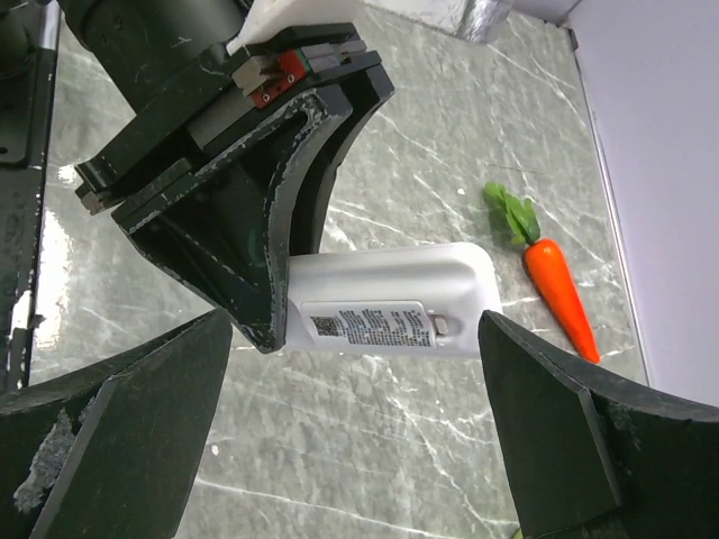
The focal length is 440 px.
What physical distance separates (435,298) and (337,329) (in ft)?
0.16

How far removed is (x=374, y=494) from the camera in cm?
41.9

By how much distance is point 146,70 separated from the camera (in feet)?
0.45

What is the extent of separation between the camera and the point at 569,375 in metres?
0.09

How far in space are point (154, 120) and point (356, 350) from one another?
11.4 cm

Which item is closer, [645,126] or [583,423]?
[583,423]

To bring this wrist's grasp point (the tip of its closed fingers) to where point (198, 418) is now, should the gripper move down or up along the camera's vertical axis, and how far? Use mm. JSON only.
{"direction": "down", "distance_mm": 24}

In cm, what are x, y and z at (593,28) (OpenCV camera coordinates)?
(38.1, -40.2, 73.7)

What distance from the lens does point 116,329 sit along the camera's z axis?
0.36m

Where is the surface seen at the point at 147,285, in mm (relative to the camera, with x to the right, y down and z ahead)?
(-191, 16, 381)

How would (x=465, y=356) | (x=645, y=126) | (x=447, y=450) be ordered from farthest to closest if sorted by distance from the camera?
(x=645, y=126), (x=447, y=450), (x=465, y=356)

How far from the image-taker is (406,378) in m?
0.46

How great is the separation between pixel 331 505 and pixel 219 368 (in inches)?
12.58

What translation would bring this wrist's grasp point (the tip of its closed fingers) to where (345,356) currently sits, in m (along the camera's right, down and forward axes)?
(-0.017, 0.071, 0.291)

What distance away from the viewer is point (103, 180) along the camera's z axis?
0.15 metres

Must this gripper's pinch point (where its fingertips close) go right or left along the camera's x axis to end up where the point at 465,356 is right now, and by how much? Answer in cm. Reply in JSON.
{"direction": "right", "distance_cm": 4.3}

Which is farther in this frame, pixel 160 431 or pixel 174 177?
pixel 174 177

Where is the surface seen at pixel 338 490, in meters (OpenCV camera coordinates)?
(-0.027, 0.206, 0.406)

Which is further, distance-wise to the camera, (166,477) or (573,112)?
(573,112)

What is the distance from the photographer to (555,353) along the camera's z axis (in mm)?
102

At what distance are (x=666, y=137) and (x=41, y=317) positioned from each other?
77.6 cm

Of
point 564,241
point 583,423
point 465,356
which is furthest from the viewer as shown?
point 564,241

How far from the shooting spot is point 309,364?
0.42 metres

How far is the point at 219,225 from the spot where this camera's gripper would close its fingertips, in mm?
65

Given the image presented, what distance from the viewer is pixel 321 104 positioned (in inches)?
4.79

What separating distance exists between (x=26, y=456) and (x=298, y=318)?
12.9cm

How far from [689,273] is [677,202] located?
3.96 inches
